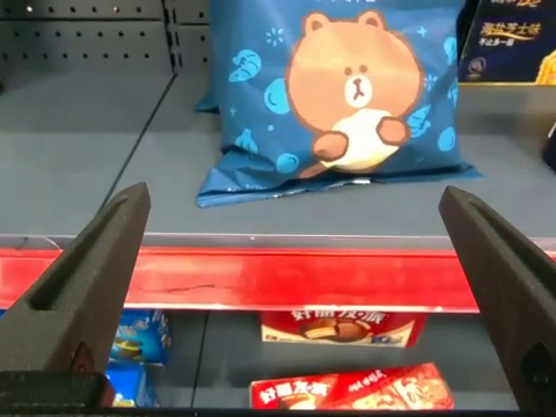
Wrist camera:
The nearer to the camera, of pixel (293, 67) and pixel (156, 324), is pixel (293, 67).
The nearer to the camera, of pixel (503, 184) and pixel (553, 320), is pixel (553, 320).
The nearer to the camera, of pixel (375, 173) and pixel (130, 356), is pixel (375, 173).
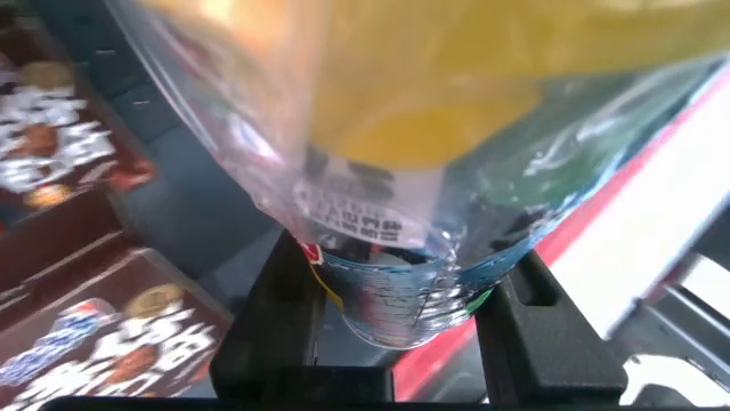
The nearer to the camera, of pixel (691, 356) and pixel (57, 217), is pixel (57, 217).
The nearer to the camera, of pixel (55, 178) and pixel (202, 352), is pixel (202, 352).
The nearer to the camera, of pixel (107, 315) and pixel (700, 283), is pixel (107, 315).
